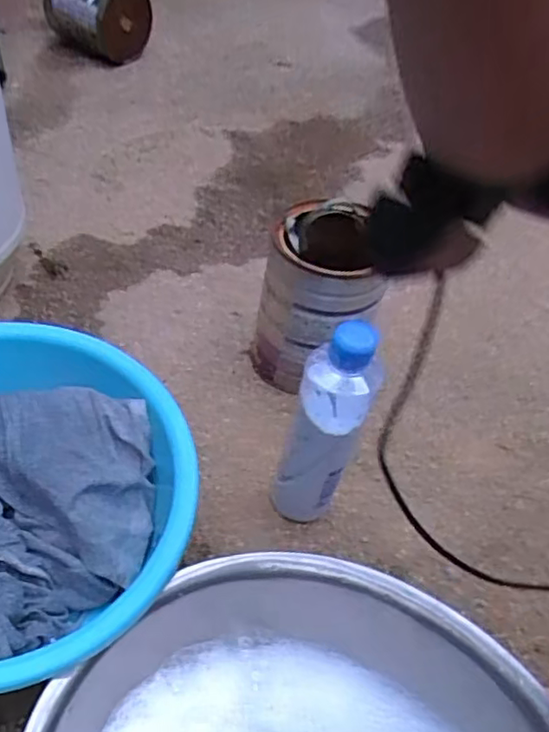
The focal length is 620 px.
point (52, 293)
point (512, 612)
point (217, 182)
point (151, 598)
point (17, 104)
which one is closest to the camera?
point (151, 598)

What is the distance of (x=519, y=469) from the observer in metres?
0.71

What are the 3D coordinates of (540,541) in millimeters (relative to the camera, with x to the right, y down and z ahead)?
(252, 180, 643)

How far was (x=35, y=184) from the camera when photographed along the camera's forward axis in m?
0.98

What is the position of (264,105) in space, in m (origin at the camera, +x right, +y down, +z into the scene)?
(-0.038, -0.439, 1.232)

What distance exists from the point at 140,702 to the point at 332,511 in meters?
0.28

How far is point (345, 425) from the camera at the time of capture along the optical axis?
1.683 feet

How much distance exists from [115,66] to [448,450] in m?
1.04

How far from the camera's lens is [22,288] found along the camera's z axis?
0.80 metres

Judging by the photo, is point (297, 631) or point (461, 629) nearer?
point (461, 629)

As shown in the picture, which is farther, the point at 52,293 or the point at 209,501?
the point at 52,293

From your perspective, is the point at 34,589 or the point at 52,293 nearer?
the point at 34,589

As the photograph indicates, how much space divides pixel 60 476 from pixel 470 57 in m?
0.40

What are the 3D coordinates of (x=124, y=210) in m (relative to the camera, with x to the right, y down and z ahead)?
(-0.231, -0.218, 0.950)

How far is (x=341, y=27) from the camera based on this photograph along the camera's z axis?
144.6 centimetres

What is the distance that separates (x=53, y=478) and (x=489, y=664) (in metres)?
0.36

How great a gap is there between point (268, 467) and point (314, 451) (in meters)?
0.13

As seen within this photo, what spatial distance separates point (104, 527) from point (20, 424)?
0.399ft

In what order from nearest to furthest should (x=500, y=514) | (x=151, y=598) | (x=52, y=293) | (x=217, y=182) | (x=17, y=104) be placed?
(x=151, y=598)
(x=500, y=514)
(x=52, y=293)
(x=217, y=182)
(x=17, y=104)

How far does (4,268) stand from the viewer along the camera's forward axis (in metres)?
0.74

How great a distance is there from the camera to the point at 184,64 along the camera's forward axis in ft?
4.41

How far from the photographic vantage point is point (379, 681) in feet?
1.57

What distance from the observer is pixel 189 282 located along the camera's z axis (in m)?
0.86
